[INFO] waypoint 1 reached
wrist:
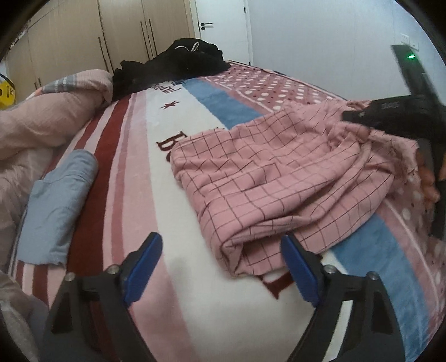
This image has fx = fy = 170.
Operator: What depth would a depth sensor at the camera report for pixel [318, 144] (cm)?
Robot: 18.9
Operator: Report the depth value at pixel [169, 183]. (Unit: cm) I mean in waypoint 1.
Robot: 20.9
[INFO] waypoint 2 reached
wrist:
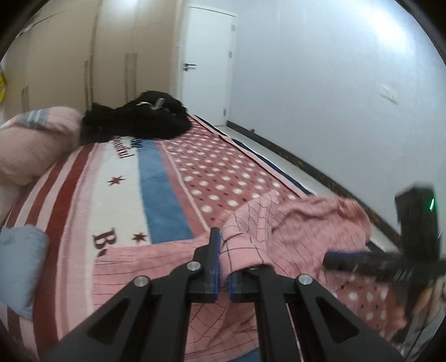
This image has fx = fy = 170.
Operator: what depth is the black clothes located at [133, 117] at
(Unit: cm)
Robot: 62.9
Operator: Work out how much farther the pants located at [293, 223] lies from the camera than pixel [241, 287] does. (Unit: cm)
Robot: 21.7
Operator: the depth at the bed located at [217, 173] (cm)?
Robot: 47.7
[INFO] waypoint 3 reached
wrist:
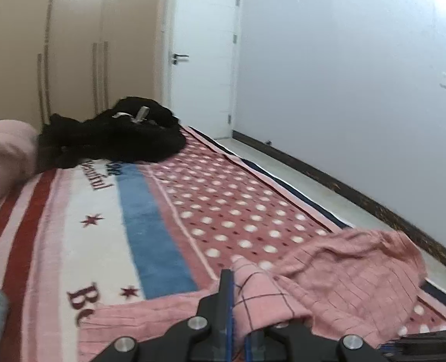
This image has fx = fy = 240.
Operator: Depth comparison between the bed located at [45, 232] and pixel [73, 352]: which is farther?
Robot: bed located at [45, 232]
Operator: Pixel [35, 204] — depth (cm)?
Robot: 50.8
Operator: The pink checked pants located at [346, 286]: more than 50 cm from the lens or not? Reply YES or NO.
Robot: NO
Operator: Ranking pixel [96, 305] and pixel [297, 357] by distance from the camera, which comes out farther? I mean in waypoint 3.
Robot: pixel [96, 305]
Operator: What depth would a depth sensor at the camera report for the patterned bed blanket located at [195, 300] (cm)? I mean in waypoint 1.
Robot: 11.6
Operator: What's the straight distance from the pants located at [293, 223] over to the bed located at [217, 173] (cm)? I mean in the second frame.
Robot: 25.9
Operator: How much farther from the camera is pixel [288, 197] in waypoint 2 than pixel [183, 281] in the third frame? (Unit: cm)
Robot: 8.2
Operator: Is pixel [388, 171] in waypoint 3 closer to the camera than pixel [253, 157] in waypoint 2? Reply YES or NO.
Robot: NO
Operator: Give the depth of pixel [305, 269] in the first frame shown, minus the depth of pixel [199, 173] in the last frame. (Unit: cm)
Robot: -60.0
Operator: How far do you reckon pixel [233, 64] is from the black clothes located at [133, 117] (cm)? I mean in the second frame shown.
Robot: 229.5
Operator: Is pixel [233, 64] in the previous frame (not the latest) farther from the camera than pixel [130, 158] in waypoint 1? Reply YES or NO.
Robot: YES
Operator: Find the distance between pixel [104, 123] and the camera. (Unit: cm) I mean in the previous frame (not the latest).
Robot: 64.9
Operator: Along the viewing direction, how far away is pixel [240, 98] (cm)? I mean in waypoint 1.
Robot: 37.4
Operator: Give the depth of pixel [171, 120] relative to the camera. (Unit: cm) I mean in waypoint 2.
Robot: 68.1
